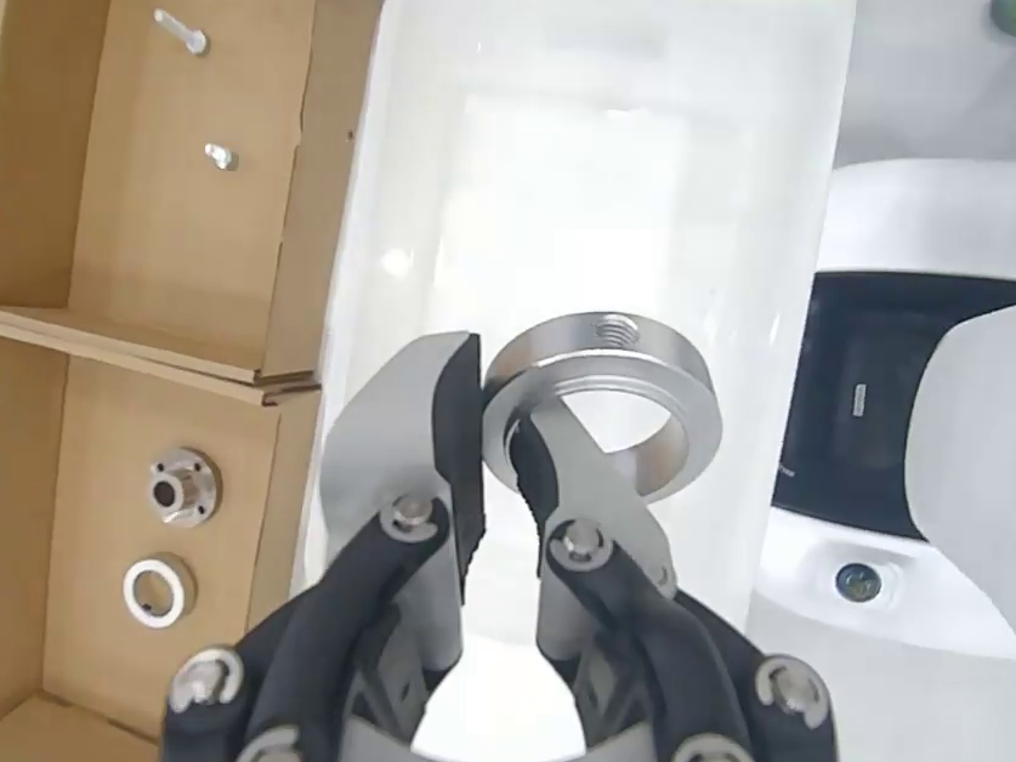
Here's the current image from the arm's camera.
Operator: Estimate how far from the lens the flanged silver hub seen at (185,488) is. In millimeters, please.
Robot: 385 millimeters
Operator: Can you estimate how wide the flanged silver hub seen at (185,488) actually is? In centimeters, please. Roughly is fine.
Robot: 5 centimeters
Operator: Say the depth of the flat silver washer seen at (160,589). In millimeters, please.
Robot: 416 millimeters
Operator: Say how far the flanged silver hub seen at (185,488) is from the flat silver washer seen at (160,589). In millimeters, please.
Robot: 92 millimeters
